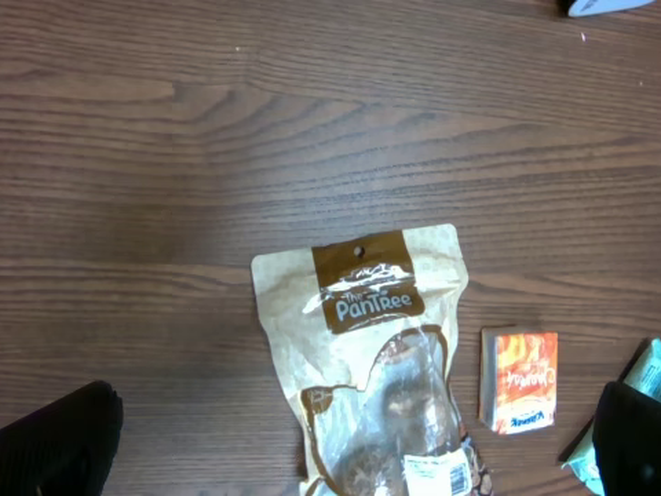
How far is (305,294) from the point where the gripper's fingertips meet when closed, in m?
0.212

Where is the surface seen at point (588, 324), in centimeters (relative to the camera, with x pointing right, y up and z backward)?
(21.6, -6.4, -36.1)

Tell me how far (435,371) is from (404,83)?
21.3cm

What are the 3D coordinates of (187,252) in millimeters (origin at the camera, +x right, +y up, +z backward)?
(-97, -3, -312)

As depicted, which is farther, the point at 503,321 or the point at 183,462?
the point at 503,321

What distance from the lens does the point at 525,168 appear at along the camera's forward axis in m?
0.346

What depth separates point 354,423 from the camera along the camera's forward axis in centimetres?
32.2

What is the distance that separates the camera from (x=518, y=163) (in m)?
0.345

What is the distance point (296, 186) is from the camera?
12.61 inches

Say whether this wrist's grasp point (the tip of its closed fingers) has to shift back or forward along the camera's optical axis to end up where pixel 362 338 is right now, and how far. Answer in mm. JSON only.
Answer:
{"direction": "forward", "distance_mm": 208}

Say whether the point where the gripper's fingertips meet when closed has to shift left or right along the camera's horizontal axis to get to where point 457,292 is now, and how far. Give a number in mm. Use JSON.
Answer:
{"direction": "right", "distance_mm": 91}

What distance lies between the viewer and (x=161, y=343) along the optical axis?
31.1cm

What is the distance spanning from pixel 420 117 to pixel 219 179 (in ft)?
0.504

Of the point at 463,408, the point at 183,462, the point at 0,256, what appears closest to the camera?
the point at 0,256

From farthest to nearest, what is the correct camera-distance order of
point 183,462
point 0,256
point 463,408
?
point 463,408 → point 183,462 → point 0,256

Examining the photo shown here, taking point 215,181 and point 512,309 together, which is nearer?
point 215,181

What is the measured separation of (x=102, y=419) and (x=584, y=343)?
37.7 centimetres

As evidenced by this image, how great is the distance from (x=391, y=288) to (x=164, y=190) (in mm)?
169

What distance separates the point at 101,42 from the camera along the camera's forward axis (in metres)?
0.299

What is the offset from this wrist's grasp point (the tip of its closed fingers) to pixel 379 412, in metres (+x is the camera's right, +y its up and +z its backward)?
(0.032, -0.085, -0.227)

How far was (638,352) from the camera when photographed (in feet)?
1.214

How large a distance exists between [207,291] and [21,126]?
158 mm

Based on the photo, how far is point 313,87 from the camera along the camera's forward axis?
0.319 metres

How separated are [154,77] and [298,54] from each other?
0.323 feet

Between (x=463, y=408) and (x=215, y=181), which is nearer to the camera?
(x=215, y=181)

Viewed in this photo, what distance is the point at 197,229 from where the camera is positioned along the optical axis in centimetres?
31.2

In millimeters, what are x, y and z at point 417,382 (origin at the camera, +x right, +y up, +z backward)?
(63, -97, -320)
